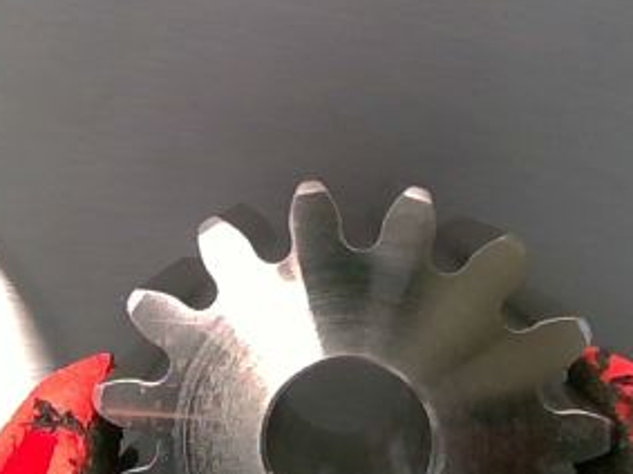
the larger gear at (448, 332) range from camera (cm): 8
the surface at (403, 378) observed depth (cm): 8
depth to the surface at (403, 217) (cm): 8
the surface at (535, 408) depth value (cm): 8
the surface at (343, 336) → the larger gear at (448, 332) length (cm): 1
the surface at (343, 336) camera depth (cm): 8
